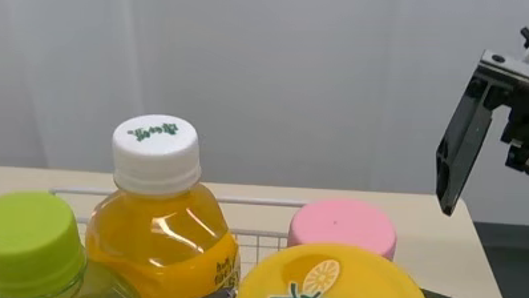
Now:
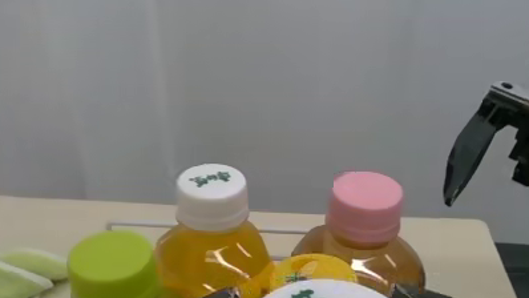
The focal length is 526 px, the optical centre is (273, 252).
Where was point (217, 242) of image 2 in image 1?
[163, 209]
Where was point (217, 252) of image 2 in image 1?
[162, 219]
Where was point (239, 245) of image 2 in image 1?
[190, 212]
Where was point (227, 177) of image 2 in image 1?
[175, 130]
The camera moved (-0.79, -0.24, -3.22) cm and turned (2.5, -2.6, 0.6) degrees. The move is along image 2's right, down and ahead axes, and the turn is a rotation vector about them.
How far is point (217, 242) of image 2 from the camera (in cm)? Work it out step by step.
Same point in image 1: (163, 209)
Lens distortion: small
Without the rotation = (163, 209) rotated by (-2.5, 2.6, -0.6) degrees = (188, 233)
Disparity in x = 188 - 217 = -29 px
Pixels from centre = 188 - 273 = -85 px
Depth = (focal length × move right - pixels from centre × move ahead) / disparity = (526 × (-0.79) - (-85) × (-3.22)) / (-29) = (-415.54 - 273.7) / (-29) = -689.24 / (-29) = 23.8 cm
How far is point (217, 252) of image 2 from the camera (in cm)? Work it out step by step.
Same point in image 1: (162, 219)
Lens distortion: small
Without the rotation = (162, 219) rotated by (-2.5, 2.6, -0.6) degrees = (187, 243)
Disparity in x = 187 - 217 = -30 px
Pixels from centre = 187 - 273 = -86 px
Depth = (focal length × move right - pixels from centre × move ahead) / disparity = (526 × (-0.79) - (-86) × (-3.22)) / (-30) = (-415.54 - 276.92) / (-30) = -692.46 / (-30) = 23.1 cm
